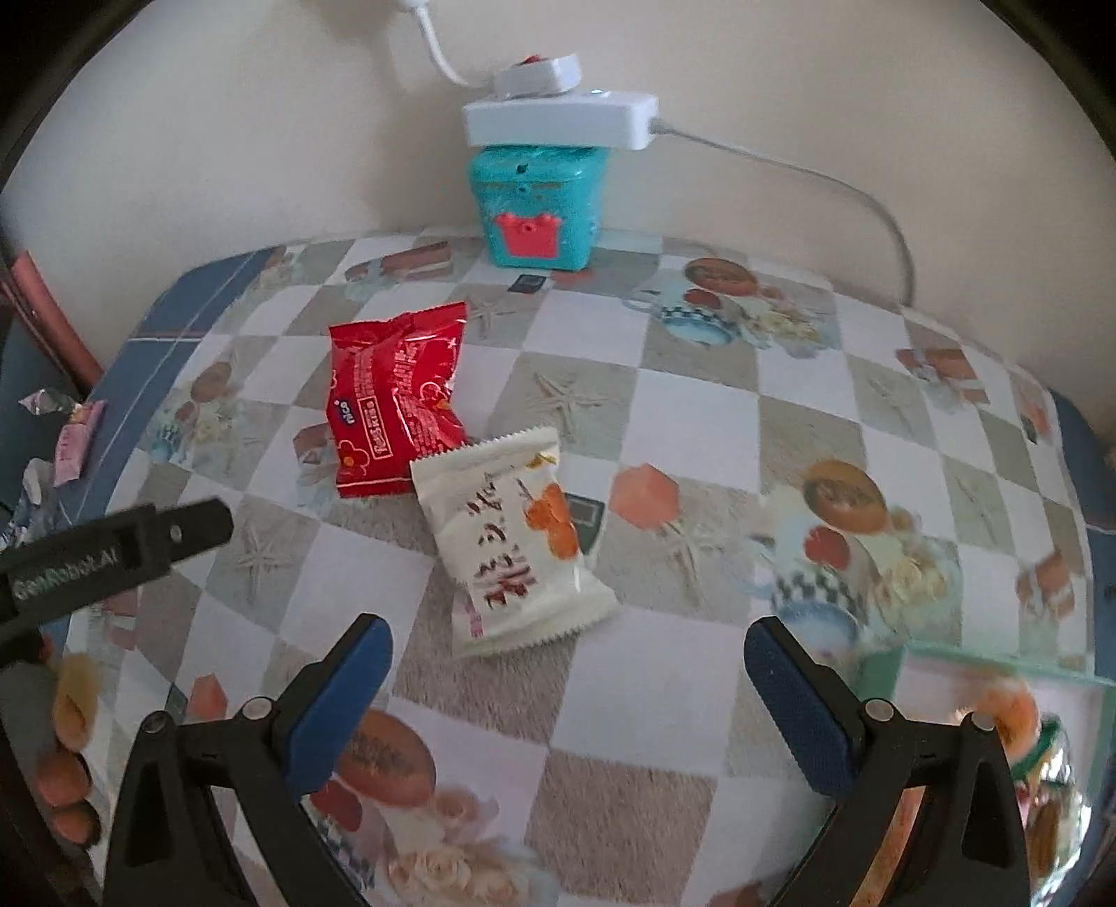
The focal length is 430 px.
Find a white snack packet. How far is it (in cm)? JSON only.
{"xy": [513, 541], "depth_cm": 15.8}
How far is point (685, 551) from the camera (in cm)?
17.3
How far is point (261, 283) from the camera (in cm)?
30.3
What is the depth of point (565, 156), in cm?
19.7
